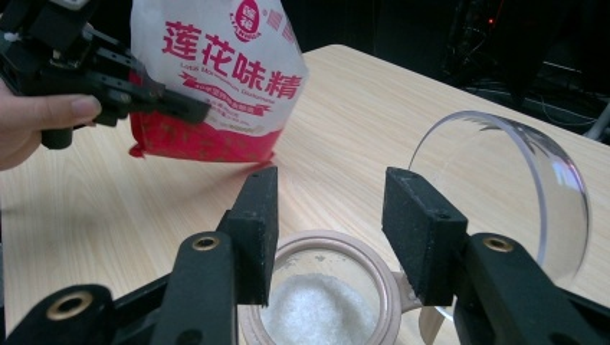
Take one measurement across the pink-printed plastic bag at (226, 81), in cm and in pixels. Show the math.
Real span ≈ 12.8 cm
Edges: (156, 81), (305, 81)
Span in pixels = 305 − 156 = 149 px
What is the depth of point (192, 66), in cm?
24.9
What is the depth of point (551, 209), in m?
0.08
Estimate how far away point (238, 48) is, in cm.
24.9
